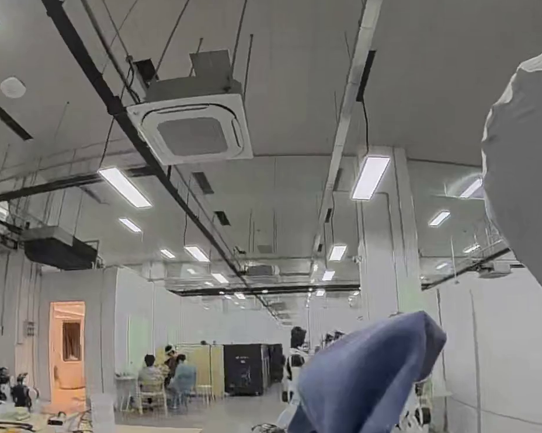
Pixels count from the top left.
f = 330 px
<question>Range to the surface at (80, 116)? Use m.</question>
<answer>5.33 meters</answer>
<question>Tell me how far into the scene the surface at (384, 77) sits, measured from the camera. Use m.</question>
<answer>4.63 meters</answer>
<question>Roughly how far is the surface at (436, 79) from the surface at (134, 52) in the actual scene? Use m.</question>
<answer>4.42 meters</answer>
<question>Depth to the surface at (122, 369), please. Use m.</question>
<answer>6.23 meters</answer>
